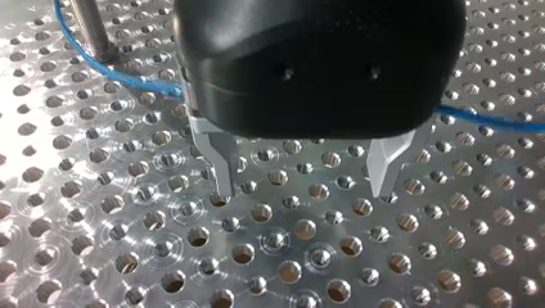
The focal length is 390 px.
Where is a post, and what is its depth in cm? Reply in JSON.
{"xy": [90, 25], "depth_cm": 19.9}
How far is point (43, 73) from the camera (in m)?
0.209
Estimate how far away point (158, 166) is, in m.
0.180
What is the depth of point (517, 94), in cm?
22.3
